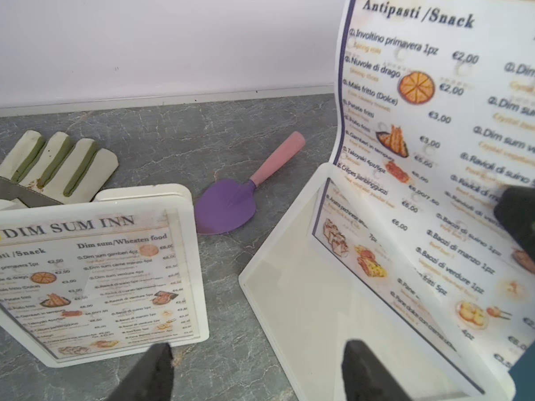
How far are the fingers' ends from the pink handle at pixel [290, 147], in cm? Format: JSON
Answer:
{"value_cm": 38.4}
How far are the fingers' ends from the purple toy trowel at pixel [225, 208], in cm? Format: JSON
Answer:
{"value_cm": 33.4}
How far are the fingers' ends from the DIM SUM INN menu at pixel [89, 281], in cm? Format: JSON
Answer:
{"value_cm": 18.7}
